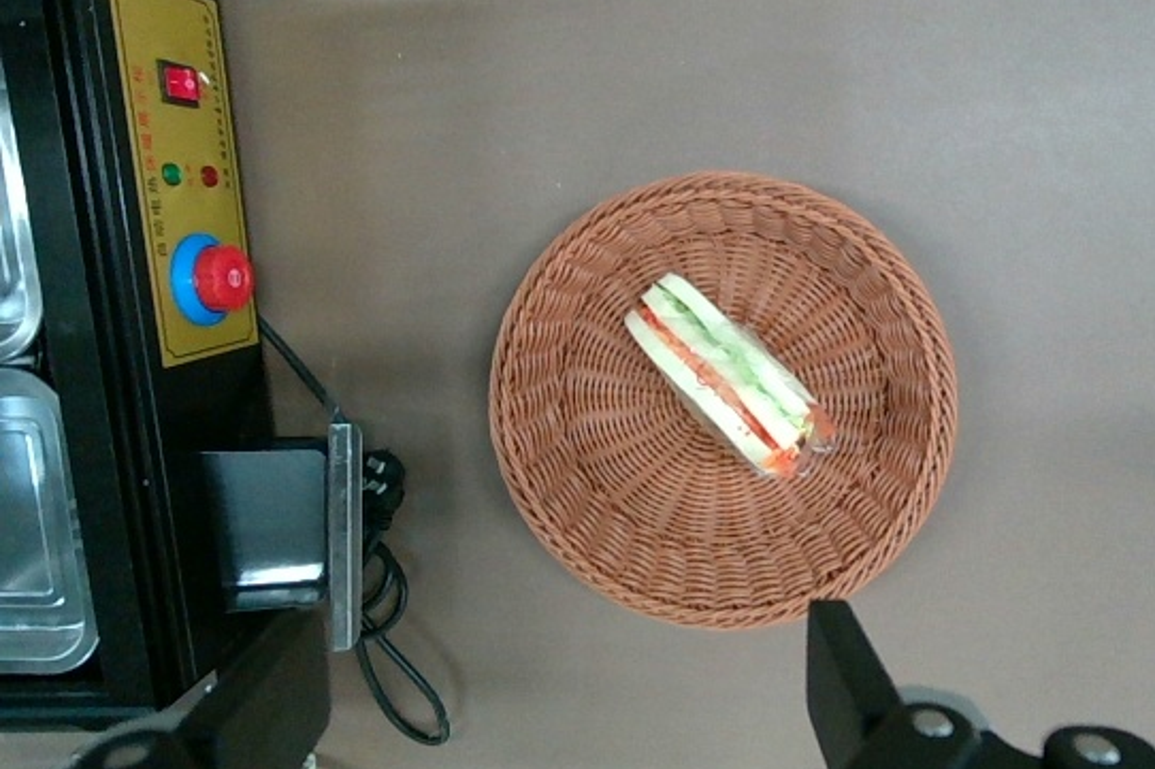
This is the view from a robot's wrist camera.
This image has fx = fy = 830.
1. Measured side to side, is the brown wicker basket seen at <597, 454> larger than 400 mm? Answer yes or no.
no
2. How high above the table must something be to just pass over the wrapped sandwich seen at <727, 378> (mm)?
124 mm
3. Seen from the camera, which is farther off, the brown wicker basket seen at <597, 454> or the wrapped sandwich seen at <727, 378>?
the brown wicker basket
